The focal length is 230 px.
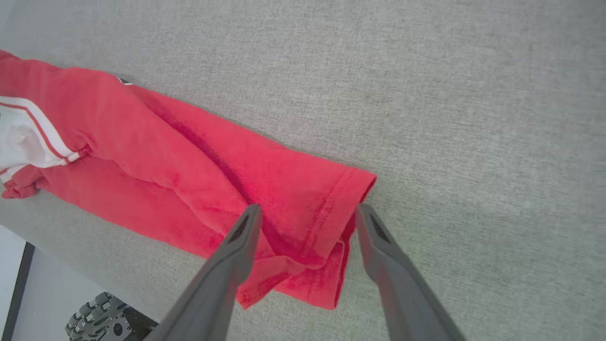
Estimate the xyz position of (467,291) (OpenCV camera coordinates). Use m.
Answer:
(0.098, 0.072, 0.135)

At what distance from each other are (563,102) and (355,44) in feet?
0.441

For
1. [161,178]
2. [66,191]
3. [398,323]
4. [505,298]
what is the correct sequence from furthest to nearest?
[66,191] > [161,178] > [505,298] > [398,323]

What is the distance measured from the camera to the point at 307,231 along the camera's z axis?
0.464ft

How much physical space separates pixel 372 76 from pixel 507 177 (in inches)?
4.10

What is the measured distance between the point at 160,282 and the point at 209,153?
0.421 feet

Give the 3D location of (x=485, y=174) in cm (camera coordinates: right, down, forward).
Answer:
(11.0, 0.3, 13.9)

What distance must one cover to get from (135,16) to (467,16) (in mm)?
312

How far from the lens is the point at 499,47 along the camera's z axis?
0.487ft

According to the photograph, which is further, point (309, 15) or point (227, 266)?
point (309, 15)

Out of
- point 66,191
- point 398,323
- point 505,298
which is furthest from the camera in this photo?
point 66,191

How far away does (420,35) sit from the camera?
0.529 feet

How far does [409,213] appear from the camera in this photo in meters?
0.148

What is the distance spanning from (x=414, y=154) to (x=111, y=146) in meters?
0.237

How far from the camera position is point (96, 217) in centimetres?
23.3

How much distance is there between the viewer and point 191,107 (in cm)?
18.9

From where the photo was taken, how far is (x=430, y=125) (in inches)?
5.94

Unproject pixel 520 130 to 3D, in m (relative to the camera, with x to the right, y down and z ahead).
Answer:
(0.132, -0.023, 0.138)

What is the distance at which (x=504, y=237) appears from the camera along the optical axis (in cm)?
13.3

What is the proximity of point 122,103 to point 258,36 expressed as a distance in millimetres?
126

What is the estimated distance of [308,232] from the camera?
14.1 centimetres

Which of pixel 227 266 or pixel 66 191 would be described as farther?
pixel 66 191

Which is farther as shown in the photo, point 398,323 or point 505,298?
point 505,298
